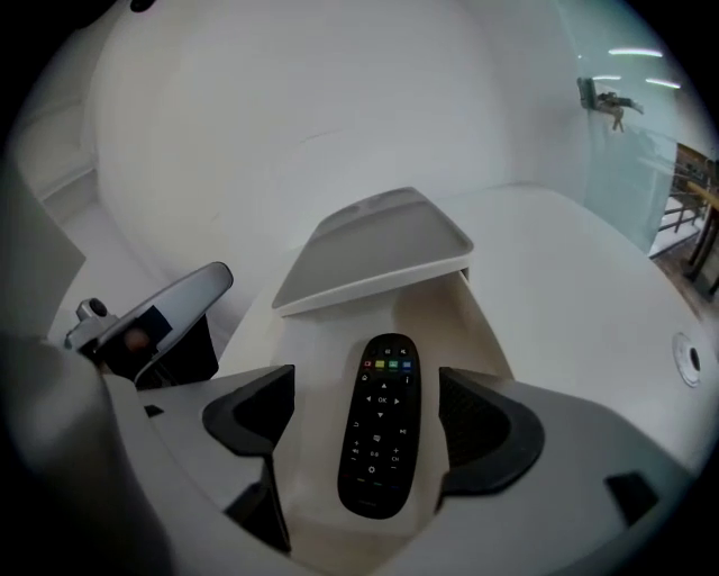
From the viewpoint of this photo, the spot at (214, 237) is 54 cm away.
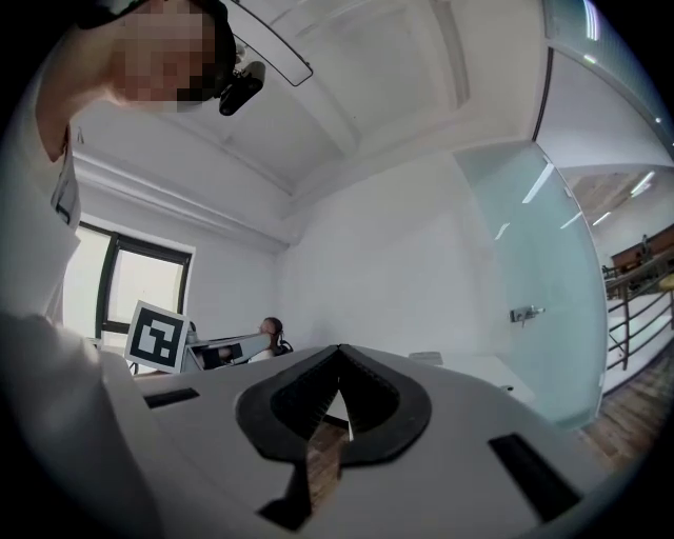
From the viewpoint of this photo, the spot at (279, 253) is 212 cm away.
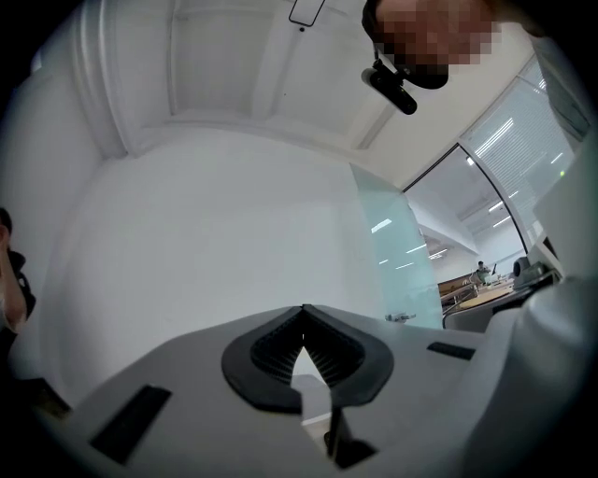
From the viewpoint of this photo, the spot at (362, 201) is 108 cm away.
